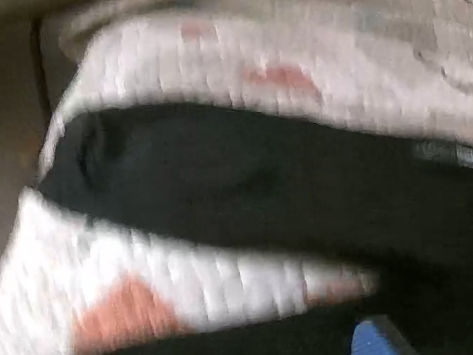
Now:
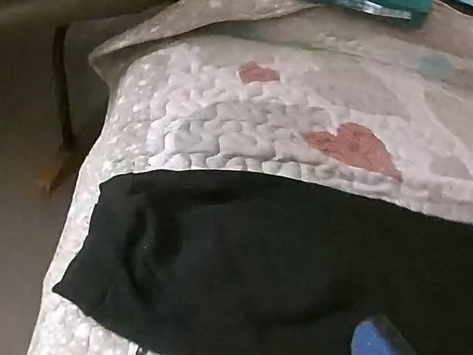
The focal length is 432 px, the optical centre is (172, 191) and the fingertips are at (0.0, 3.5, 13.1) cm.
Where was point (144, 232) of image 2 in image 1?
[96, 144]
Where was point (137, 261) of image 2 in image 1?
[89, 163]
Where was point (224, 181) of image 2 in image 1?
[162, 105]
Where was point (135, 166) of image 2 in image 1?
[92, 106]
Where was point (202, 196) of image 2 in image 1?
[144, 118]
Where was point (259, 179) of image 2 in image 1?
[194, 106]
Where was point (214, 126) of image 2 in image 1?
[157, 70]
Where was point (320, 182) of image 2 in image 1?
[247, 107]
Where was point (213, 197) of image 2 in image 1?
[153, 117]
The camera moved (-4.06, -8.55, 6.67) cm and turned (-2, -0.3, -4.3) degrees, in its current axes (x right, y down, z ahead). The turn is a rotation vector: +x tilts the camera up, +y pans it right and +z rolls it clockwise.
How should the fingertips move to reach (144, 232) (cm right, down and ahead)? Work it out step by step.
Match in image 1: (96, 144)
Lens distortion: small
Without the rotation = (96, 144) rotated by (2, 0.3, 4.3) degrees = (102, 123)
Parallax in y = 123 - 232 = -109 px
Pixels from centre = 123 - 191 = -68 px
Depth = (focal length · move down - pixels from centre · move ahead) / parallax = (432 · (-8.55) - (-68) · 6.67) / (-109) = (-3693.6 - (-453.56)) / (-109) = -3240.04 / (-109) = 29.7 cm
Right of the camera = (x - centre x) · depth / focal length = (144 - 172) · 29.7 / 432 = -1.9 cm
Down from the camera = (y - centre y) · depth / focal length = (232 - 191) · 29.7 / 432 = 2.8 cm
From the fingertips = (right, down, depth) - fingertips = (-1.9, 2.8, 29.7) - (0.0, 3.5, 13.1) = (-1.9, -0.7, 16.6) cm
Would the fingertips close on that exact spot? no
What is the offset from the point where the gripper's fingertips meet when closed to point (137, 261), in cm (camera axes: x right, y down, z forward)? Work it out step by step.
Match in image 1: (89, 163)
Lens distortion: small
Without the rotation = (89, 163) rotated by (2, 0.3, 4.3) degrees = (94, 142)
Parallax in y = 142 - 261 = -119 px
Pixels from centre = 142 - 191 = -49 px
Depth = (focal length · move down - pixels from centre · move ahead) / parallax = (432 · (-8.55) - (-49) · 6.67) / (-119) = (-3693.6 - (-326.83)) / (-119) = -3366.77 / (-119) = 28.3 cm
Right of the camera = (x - centre x) · depth / focal length = (137 - 172) · 28.3 / 432 = -2.3 cm
Down from the camera = (y - centre y) · depth / focal length = (261 - 191) · 28.3 / 432 = 4.6 cm
From the fingertips = (right, down, depth) - fingertips = (-2.3, 4.6, 28.3) - (0.0, 3.5, 13.1) = (-2.3, 1.1, 15.2) cm
Would the fingertips close on that exact spot? no
